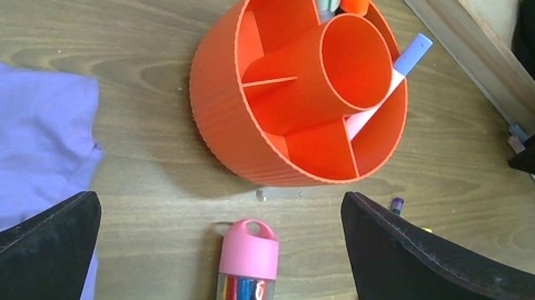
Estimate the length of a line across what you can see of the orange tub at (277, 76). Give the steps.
True span ≈ 13.5 cm
Edge pixels: (190, 85), (391, 69)
Apparent span = sqrt((391 - 190)^2 + (85 - 69)^2) = 202 px
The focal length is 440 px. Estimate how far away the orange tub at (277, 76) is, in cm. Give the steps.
Distance = focal length * true span / apparent span = 440 * 13.5 / 202 = 29.4 cm
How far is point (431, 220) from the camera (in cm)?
46.5
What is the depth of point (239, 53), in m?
0.339
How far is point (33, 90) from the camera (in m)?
0.256
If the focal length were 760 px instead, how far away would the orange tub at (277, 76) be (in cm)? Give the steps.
Distance = focal length * true span / apparent span = 760 * 13.5 / 202 = 50.8 cm
